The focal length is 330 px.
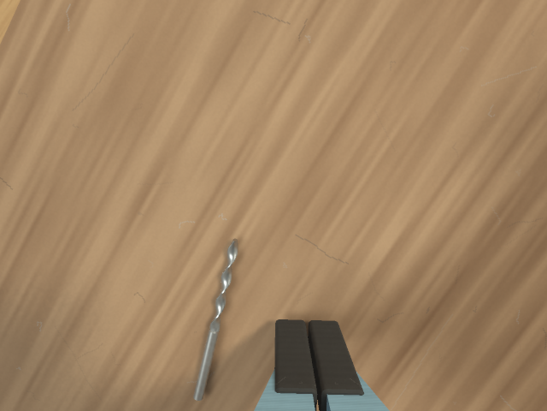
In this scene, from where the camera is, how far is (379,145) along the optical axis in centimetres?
9.6

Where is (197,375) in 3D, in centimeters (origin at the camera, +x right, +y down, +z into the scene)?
(-2.5, 5.5, 10.7)

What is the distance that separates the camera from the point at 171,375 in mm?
107

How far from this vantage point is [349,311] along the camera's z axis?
103 millimetres

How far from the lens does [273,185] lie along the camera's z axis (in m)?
0.098

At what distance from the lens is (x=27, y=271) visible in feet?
0.339

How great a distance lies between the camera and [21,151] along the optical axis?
3.87 inches

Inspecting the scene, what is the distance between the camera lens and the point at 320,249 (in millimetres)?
100

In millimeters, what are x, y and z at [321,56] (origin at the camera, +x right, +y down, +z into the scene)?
(14, -42, 93)

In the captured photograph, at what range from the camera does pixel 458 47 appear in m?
0.092

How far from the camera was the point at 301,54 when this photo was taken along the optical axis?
0.093m
